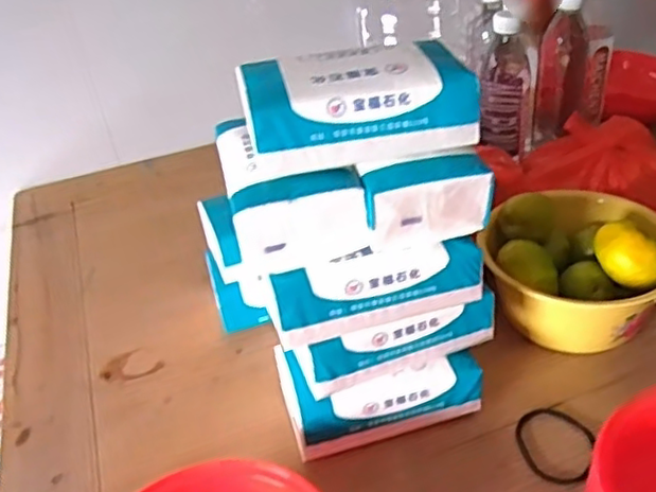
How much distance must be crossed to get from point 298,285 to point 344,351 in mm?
73

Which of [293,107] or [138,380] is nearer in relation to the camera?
[293,107]

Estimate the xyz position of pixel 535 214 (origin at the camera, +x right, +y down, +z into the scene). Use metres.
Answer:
(0.201, -0.030, 0.649)

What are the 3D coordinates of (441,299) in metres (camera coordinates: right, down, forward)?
(0.085, 0.040, 0.510)

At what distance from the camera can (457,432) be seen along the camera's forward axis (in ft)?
1.869

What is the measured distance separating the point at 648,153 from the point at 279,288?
516 millimetres

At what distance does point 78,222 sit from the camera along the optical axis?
0.929m

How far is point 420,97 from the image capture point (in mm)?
455

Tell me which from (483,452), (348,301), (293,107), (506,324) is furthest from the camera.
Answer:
(506,324)

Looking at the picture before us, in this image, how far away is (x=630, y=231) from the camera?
0.604m

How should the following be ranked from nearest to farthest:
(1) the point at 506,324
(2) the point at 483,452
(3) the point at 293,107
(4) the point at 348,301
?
(3) the point at 293,107 < (4) the point at 348,301 < (2) the point at 483,452 < (1) the point at 506,324

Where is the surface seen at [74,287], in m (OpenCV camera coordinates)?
(-0.290, 0.048, 0.802)

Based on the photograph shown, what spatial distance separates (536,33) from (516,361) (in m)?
0.451

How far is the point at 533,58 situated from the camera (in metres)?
0.849

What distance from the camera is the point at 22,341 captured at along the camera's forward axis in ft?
2.403

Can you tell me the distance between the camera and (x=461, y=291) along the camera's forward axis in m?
0.512

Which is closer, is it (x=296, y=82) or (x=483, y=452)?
(x=296, y=82)

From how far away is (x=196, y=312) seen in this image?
73.2 centimetres

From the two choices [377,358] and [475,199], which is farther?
[377,358]

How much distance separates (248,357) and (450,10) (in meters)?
0.507

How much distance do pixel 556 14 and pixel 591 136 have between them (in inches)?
6.21

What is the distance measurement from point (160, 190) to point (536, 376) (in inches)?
22.67

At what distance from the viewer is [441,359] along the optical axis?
0.562 meters
